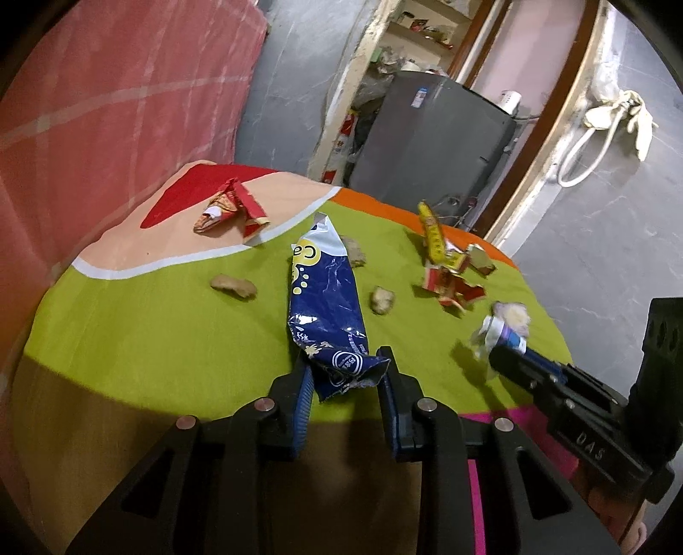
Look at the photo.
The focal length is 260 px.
Query: How far into the scene is the blue snack wrapper located at (326, 307), counting from the camera?
[A] 146 mm [B] 89 mm
Result: A
Query: Estimate the distance between the camera and the surface at (125, 207).
[A] 313 mm [B] 165 mm
Result: B
Query: the depth at the colourful tablecloth located at (149, 324)?
[A] 141 mm [B] 99 mm
Result: B
Query: what's the gap in depth from the surface at (334, 70) to the surface at (521, 105)
[A] 371 mm [B] 705 mm [C] 196 mm [D] 103 mm
Result: A
Query: I want the one farther from the camera, the surface at (377, 178) or the surface at (566, 299).
[A] the surface at (377, 178) [B] the surface at (566, 299)
Result: A
Query: Can you tell me which is farther away, the surface at (386, 404) or the surface at (276, 339)?
[A] the surface at (276, 339) [B] the surface at (386, 404)
Result: A
Query: how far is it the colourful tablecloth located at (149, 324) to the blue snack wrapper located at (326, 307)
[A] 30 mm [B] 170 mm [C] 54 mm [D] 96 mm
Result: D
Query: How far are the surface at (386, 404) and the surface at (566, 299) from each other?
[A] 926 mm [B] 441 mm [C] 210 mm [D] 1942 mm
Result: A
